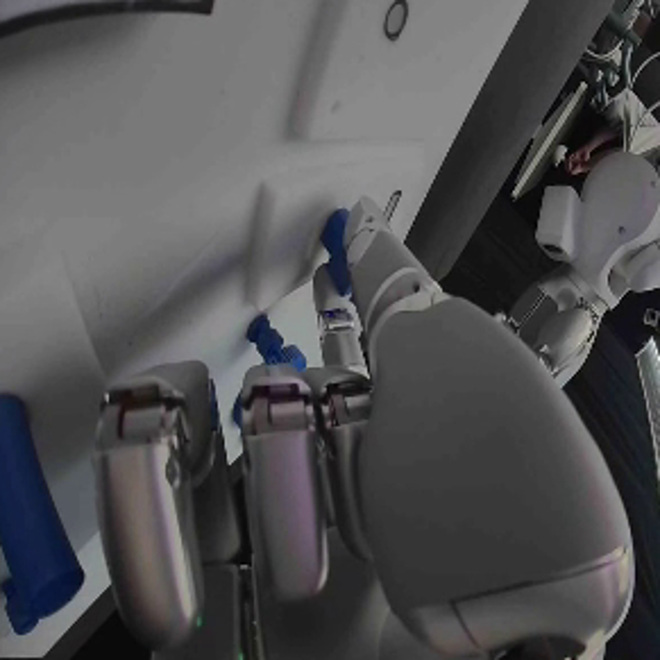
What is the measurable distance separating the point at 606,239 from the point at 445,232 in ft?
0.777

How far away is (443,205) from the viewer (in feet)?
1.019

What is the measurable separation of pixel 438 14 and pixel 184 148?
0.105 meters

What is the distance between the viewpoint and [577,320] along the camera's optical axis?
20.8 cm

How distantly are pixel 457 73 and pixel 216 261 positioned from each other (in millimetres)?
145

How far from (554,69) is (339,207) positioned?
0.391 meters

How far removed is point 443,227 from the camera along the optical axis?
1.229 ft

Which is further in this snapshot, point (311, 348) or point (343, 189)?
point (311, 348)

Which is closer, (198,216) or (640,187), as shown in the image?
(198,216)

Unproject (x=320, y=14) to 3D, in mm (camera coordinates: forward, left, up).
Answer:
(75, 7, 76)

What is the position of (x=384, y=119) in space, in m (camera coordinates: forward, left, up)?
(0.122, -0.021, 0.075)

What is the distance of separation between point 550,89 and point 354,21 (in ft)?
1.486

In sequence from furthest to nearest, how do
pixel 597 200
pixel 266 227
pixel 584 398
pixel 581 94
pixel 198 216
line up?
pixel 584 398
pixel 581 94
pixel 597 200
pixel 266 227
pixel 198 216

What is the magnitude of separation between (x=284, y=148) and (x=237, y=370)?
4.27 inches

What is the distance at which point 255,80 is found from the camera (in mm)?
78

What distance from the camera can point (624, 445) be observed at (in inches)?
45.35

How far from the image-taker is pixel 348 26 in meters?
0.077

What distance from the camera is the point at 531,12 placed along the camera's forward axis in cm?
14.9

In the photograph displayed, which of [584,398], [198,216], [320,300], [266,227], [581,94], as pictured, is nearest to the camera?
[198,216]

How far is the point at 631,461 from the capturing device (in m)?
1.091

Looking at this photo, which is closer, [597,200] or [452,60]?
[452,60]

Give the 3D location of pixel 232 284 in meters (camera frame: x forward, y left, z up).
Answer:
(0.130, 0.042, 0.015)

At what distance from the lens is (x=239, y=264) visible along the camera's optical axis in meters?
0.126
